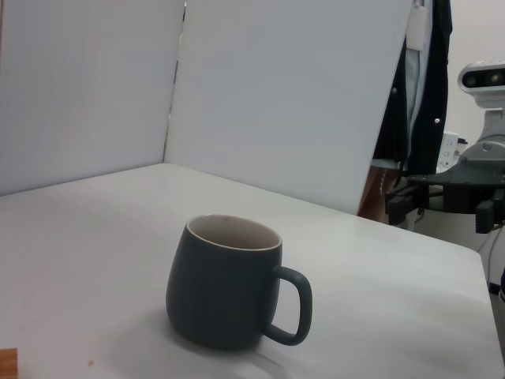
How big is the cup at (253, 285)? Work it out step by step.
True size ≈ 11.5 cm
Edge pixels: (170, 274), (311, 294)
Apparent size = √((311 - 170)² + (294 - 274)²) = 142 px
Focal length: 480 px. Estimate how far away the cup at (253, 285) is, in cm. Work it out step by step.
Distance = focal length × true size / apparent size = 480 × 11.5 / 142 = 38.9 cm
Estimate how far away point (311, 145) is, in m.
0.86
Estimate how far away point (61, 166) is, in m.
0.72
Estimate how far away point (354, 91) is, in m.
0.81
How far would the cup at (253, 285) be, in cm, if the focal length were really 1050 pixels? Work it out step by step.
Distance = focal length × true size / apparent size = 1050 × 11.5 / 142 = 85.0 cm
